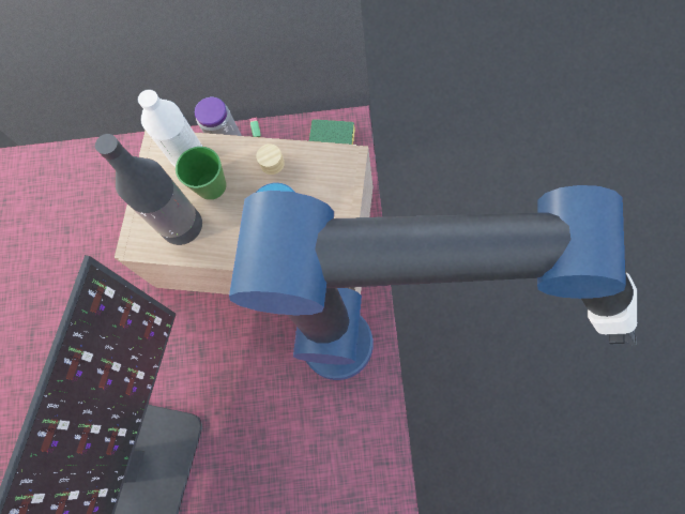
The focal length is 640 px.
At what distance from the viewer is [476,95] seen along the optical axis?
7.795 ft

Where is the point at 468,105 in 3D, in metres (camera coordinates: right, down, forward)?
(0.471, -0.567, 2.366)

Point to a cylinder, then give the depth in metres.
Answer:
(270, 159), 1.148 metres

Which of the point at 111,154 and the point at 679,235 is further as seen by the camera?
the point at 679,235

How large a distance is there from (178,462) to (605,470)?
53.59 inches

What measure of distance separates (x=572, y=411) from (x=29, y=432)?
1.639 m

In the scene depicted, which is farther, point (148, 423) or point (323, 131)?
point (323, 131)

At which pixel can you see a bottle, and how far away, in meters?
(166,125), 1.063 meters

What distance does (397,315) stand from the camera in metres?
2.143

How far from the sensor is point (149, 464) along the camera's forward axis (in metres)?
1.202

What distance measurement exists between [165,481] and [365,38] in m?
1.867

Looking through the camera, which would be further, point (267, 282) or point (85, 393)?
point (85, 393)

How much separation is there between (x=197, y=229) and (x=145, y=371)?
258mm

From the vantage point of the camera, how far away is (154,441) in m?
1.214

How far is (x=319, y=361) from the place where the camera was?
109.0 cm

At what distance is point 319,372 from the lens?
1200 mm

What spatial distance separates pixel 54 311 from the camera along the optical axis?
1325 mm

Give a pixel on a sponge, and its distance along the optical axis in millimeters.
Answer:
(332, 132), 1361 millimeters

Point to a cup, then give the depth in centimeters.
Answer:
(201, 171), 117.2 centimeters

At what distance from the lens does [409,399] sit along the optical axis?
2.053m

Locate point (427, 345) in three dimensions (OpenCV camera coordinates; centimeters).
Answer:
(28.2, 29.2, 210.2)
